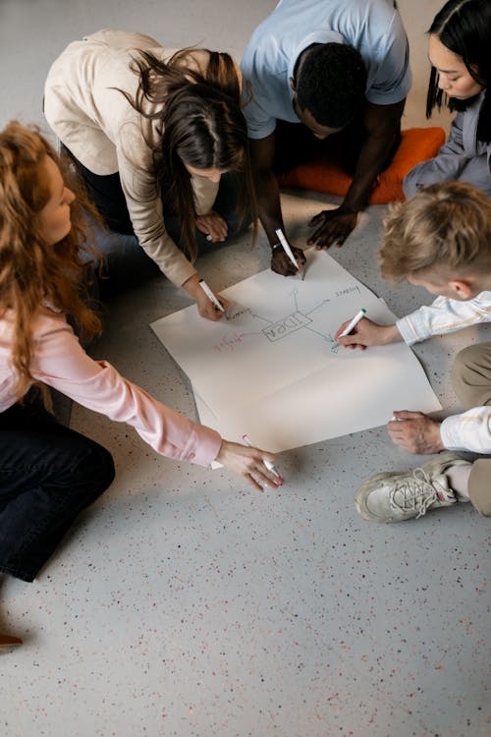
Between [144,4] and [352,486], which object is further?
[144,4]

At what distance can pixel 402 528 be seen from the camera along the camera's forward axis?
1103 mm

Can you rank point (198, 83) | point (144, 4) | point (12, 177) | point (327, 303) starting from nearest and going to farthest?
point (12, 177) < point (198, 83) < point (327, 303) < point (144, 4)

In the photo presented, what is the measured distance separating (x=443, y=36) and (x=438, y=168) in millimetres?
340

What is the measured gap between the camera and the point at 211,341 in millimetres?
1310

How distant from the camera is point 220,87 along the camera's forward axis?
41.5 inches

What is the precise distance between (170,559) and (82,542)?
6.8 inches

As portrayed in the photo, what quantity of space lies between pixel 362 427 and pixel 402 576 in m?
0.28

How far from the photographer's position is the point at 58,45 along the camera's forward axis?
2.15 metres

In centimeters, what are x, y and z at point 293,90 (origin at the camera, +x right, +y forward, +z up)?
(9, 116, 53)

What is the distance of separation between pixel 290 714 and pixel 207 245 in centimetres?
101

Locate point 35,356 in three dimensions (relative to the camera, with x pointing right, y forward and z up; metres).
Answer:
(-0.31, 0.88, 0.02)

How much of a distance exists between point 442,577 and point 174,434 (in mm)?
529

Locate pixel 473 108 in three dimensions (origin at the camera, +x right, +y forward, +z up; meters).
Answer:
(0.48, 1.28, 0.55)

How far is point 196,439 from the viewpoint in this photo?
1.02 metres

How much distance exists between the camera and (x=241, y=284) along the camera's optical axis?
4.61 feet

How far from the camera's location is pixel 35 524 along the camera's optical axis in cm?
109

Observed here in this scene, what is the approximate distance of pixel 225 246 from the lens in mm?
1506

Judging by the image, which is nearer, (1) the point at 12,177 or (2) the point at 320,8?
(1) the point at 12,177

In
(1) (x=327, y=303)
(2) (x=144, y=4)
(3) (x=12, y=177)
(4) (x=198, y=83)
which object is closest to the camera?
(3) (x=12, y=177)

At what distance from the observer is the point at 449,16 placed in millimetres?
1101

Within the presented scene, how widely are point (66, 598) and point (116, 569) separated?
0.10 m

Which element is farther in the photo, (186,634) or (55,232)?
(186,634)
